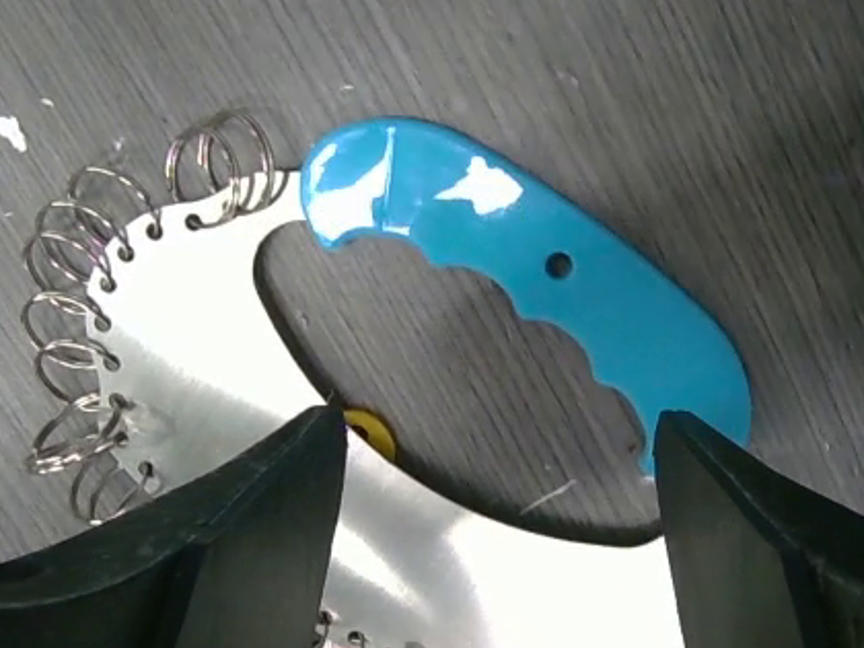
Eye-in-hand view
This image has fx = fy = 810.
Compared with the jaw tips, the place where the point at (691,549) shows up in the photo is lower.
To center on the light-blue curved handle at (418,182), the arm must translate left.
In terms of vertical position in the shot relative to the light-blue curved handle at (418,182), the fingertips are further down.
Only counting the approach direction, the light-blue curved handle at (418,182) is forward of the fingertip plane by 0.055 m.
